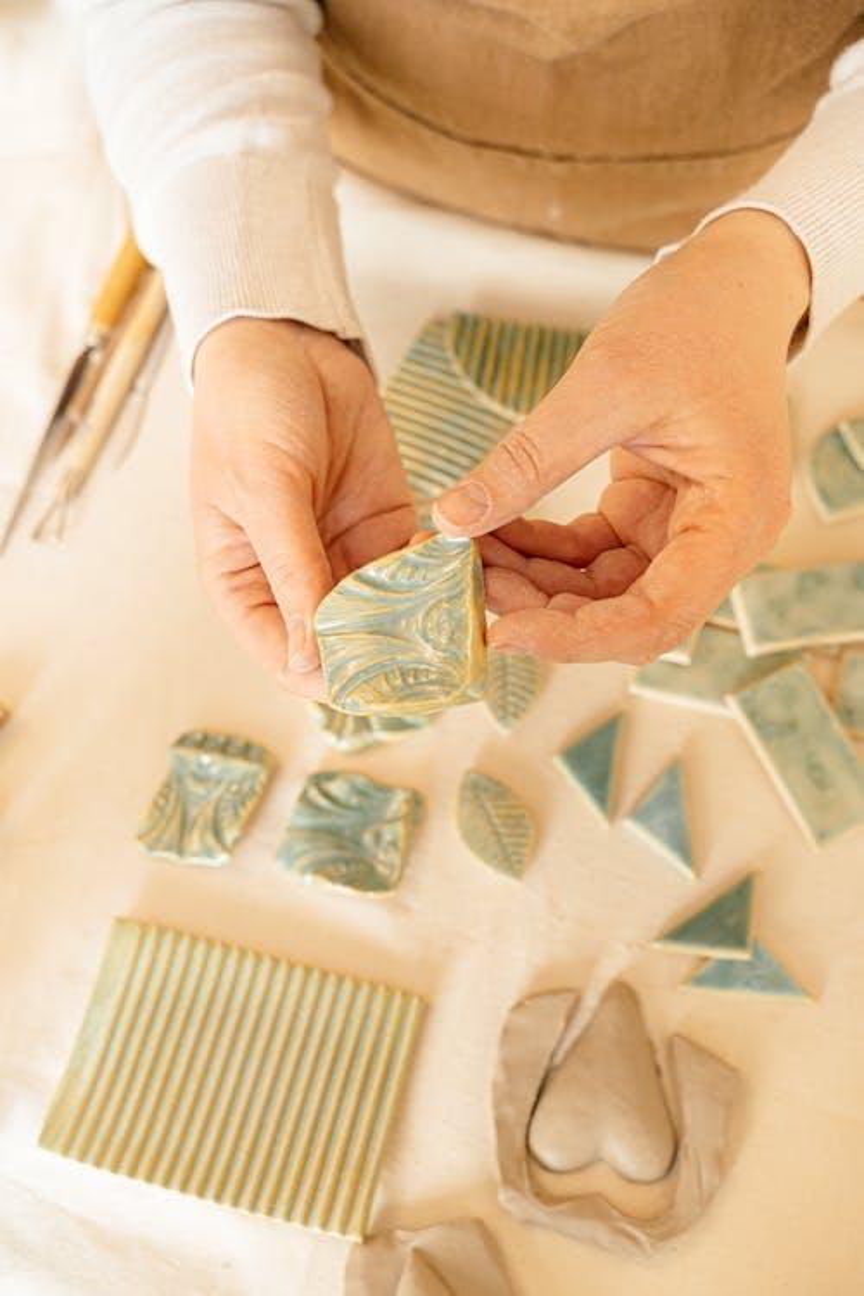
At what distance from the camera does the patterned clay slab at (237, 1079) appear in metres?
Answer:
0.658 metres or so.
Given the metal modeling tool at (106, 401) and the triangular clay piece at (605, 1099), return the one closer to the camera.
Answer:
I'd say the triangular clay piece.
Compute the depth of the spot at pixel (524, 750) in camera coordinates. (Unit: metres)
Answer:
0.708 metres.
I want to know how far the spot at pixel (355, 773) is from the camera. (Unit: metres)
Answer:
0.704 metres.
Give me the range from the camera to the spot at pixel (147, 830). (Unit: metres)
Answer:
It's roughly 0.696 metres from the lens.
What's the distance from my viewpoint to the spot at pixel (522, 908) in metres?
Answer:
Estimated at 0.680 metres.
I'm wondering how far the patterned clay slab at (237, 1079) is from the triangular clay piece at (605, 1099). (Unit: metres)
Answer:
About 0.140 metres apart.
